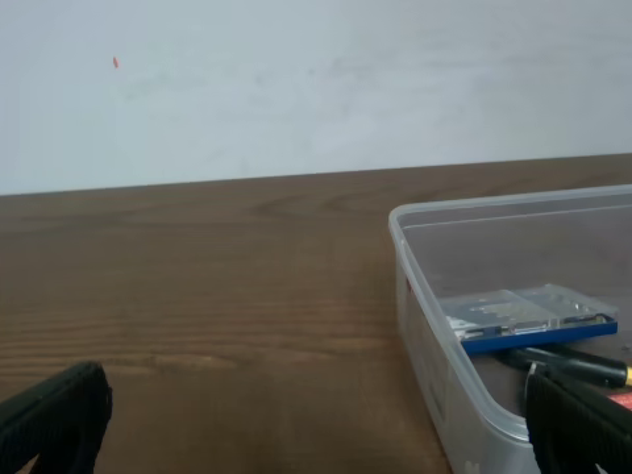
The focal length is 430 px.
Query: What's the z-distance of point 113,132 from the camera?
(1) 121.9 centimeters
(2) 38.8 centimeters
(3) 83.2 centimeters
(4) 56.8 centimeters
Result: 4
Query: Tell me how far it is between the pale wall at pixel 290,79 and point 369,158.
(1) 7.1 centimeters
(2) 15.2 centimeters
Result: 2
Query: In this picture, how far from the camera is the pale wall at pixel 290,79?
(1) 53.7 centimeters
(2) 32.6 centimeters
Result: 1
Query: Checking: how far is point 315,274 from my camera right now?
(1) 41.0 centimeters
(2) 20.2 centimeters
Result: 1
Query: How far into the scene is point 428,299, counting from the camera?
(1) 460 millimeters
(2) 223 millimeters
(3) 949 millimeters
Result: 2
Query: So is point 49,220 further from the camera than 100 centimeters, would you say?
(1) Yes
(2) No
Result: 2
